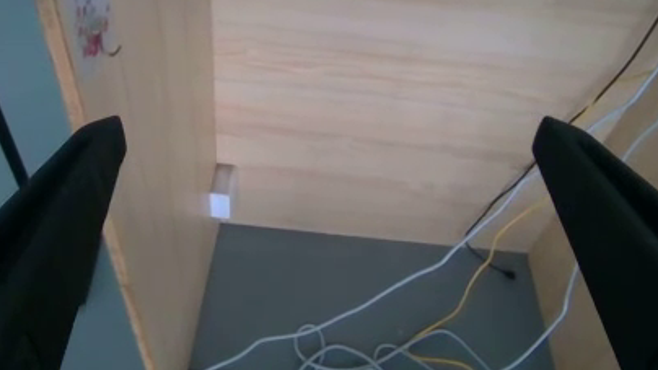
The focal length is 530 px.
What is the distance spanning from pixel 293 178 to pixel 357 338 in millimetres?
357

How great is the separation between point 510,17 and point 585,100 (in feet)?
0.77

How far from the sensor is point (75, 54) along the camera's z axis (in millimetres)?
358

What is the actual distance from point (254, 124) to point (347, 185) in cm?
25.1

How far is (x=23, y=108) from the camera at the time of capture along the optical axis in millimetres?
1326

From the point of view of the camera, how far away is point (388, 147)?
1.08 meters

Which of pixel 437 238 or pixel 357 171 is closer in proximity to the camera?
pixel 357 171

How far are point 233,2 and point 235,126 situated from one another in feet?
0.88

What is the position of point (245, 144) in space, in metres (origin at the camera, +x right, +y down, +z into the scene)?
(-0.170, -0.081, 1.076)

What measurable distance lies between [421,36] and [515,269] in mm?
655

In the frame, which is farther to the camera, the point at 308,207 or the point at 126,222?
the point at 308,207

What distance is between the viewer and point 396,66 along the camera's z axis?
93.4cm

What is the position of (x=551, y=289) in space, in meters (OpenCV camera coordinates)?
(0.469, 0.220, 1.195)

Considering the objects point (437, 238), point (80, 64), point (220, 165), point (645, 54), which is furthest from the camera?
point (437, 238)

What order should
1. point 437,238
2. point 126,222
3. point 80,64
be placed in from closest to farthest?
1. point 80,64
2. point 126,222
3. point 437,238

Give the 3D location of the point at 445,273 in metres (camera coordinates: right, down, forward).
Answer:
(0.261, 0.199, 1.261)

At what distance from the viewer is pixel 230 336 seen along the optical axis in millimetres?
1137

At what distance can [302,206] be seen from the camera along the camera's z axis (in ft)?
4.00

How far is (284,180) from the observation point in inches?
45.45

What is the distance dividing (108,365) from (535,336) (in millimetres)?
870

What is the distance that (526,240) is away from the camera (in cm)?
127.5

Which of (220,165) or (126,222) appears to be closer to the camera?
(126,222)

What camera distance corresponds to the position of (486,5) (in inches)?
33.55
